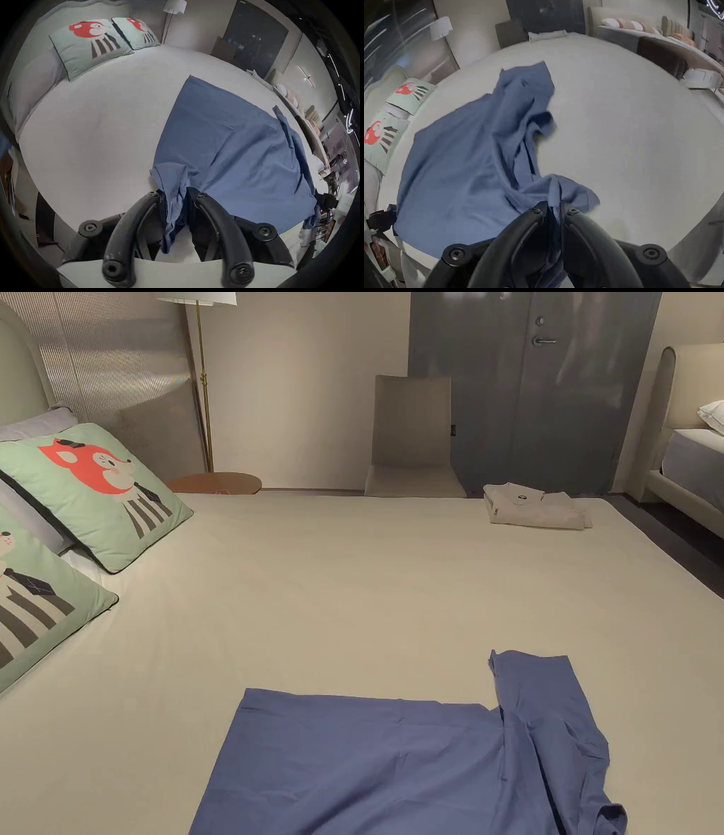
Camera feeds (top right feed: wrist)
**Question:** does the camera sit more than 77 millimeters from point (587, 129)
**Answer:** yep

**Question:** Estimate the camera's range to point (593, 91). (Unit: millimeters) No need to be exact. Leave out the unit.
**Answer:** 250

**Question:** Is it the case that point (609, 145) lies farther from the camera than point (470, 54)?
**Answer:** nope

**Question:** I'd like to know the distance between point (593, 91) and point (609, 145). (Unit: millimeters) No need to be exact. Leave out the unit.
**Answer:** 142

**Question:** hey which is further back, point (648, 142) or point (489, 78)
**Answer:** point (489, 78)

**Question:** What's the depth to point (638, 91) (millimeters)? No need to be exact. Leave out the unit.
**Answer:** 228

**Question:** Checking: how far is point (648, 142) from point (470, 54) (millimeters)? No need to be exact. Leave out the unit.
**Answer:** 3069

